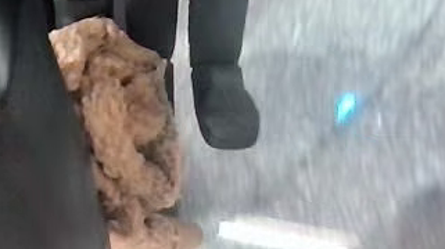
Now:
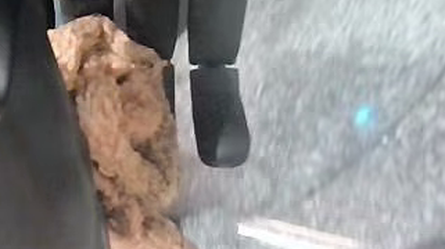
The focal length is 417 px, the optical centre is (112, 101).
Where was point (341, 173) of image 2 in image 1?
[332, 140]
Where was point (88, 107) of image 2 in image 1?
moved
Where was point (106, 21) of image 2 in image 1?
moved
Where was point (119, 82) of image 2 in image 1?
moved
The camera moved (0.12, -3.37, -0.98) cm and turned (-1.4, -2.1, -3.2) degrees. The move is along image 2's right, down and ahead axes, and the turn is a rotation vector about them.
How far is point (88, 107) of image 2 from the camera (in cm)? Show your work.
Match in image 1: it moved, so can't triangulate
Depth by eye ≈ 9.7 cm
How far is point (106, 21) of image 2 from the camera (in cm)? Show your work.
Match in image 1: it moved, so can't triangulate
Depth by eye ≈ 10.6 cm
